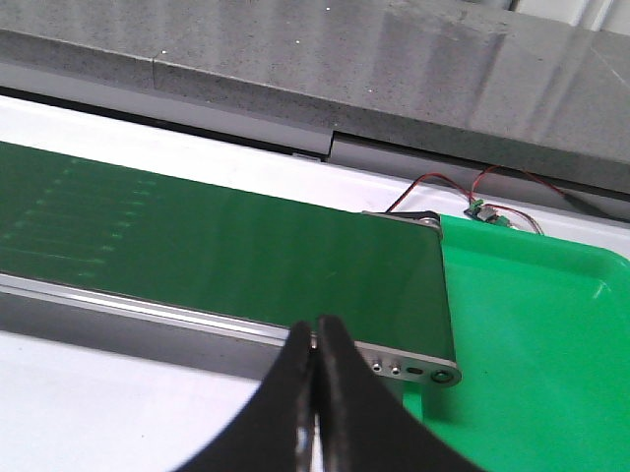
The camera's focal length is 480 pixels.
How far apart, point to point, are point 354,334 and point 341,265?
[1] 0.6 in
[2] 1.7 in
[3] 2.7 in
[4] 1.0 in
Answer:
3
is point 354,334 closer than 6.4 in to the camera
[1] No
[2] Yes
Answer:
1
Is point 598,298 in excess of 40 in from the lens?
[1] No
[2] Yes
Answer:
1
